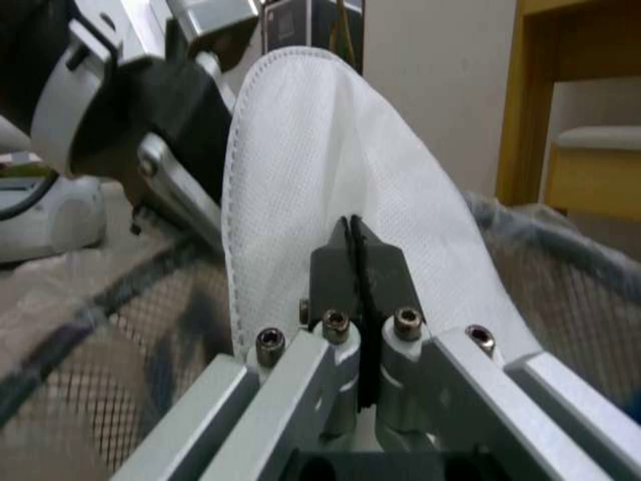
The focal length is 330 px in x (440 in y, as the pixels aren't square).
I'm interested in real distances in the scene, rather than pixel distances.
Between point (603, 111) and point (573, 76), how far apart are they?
0.158 metres

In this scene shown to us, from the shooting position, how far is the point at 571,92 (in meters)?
1.293

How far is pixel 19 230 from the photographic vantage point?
4.147 feet

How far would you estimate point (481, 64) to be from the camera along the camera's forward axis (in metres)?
1.564

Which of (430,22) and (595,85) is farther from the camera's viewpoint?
(430,22)

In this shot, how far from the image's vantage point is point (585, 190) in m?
0.825

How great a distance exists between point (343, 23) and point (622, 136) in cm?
226.3

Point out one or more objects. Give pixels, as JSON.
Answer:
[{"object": "slipper", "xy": [300, 167]}]

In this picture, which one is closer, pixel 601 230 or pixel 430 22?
pixel 601 230

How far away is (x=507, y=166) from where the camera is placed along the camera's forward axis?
111.8 centimetres

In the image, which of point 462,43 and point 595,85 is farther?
point 462,43

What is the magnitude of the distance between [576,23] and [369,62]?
1.138 m

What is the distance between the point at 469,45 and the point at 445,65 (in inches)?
5.16

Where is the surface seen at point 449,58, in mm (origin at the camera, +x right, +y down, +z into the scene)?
(664, -709, 1683)

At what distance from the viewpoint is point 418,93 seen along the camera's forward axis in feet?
6.038

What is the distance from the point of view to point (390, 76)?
196.4 centimetres

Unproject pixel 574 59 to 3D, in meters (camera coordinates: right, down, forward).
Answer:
(0.928, -0.499, 1.186)

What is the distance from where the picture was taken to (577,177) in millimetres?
836
